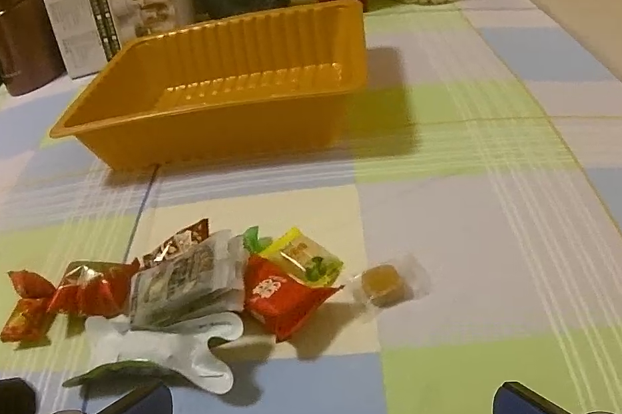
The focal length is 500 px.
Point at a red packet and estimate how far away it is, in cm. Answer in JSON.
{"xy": [276, 299], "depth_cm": 26.2}
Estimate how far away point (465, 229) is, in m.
0.32
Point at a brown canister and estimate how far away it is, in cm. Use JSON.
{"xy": [9, 2], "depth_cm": 51.4}
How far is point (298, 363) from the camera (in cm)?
26.4
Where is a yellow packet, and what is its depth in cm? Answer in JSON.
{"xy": [302, 257], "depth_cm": 29.5}
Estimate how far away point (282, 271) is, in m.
0.28
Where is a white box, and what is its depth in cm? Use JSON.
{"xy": [117, 2], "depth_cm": 53.3}
